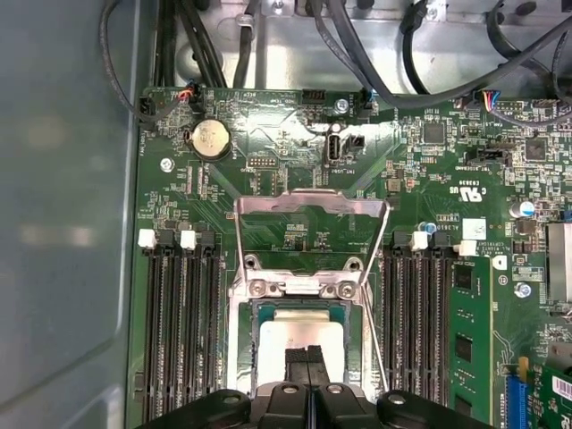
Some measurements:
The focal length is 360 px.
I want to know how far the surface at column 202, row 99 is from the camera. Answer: 7.5 inches.
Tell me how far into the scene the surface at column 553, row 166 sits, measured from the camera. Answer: 7.7 inches.
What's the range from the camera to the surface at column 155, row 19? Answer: 8.3 inches.
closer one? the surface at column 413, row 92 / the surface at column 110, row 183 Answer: The surface at column 110, row 183.
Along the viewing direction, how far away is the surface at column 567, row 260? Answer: 7.2 inches.
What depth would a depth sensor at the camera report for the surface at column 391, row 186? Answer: 7.6 inches.
